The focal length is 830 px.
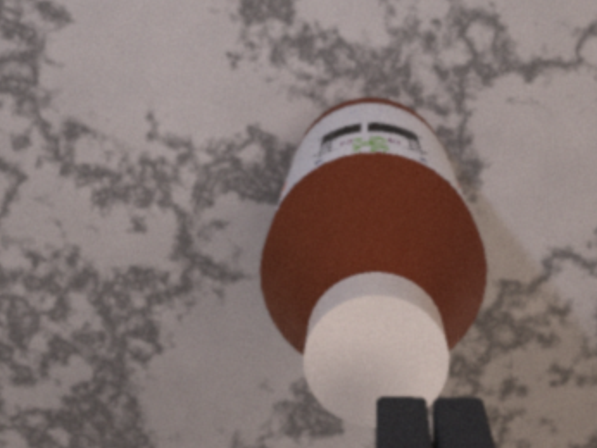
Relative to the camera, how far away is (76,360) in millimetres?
361

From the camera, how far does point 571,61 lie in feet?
1.011

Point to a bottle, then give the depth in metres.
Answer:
(373, 250), 0.189 metres

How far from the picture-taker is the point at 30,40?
322mm

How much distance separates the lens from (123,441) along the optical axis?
0.371m

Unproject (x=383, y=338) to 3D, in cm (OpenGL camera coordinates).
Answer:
(1.7, -2.3, -16.9)

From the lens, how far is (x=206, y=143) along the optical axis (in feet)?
1.078

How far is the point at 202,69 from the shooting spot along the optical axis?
320 millimetres

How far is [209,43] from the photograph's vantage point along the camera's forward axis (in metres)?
0.317

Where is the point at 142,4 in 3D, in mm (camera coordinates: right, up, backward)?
(-58, 82, -314)

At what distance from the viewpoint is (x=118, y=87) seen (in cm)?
32.4

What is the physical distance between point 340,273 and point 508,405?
0.196 metres
